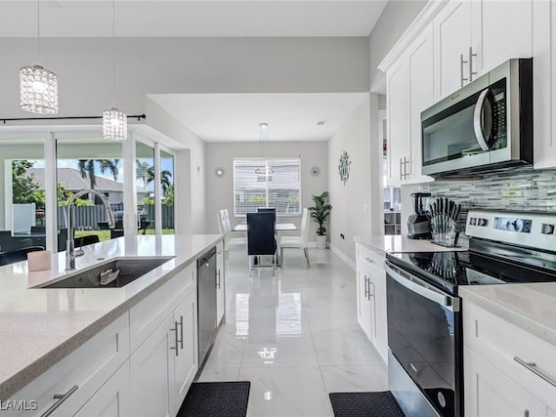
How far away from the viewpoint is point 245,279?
4.85 metres

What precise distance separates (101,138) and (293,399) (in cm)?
437

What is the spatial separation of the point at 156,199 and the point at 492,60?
524 cm

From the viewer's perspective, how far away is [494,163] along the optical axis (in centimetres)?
140

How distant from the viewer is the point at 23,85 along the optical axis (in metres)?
2.06

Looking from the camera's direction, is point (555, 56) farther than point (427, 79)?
No

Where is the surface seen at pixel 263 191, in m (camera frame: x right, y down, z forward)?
(-0.38, -0.43, 8.44)

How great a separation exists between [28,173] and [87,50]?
1.94m

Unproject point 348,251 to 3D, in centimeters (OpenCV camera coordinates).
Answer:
(128, 78, 594)

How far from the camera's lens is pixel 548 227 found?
1.32m

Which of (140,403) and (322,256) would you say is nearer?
(140,403)

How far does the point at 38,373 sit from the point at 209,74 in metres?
4.24

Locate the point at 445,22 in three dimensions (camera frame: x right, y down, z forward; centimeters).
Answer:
(99, -110, 192)

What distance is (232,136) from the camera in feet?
24.4

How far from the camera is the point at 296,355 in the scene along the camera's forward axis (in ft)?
8.13

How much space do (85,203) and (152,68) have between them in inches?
85.0

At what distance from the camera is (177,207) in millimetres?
6638

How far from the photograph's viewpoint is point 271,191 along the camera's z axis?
842cm

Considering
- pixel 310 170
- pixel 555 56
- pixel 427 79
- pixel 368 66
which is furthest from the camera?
pixel 310 170

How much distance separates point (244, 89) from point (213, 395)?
3570mm

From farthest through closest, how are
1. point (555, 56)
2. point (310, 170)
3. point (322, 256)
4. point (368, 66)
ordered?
1. point (310, 170)
2. point (322, 256)
3. point (368, 66)
4. point (555, 56)

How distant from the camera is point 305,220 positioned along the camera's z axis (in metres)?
5.74

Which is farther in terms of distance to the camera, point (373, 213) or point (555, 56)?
point (373, 213)
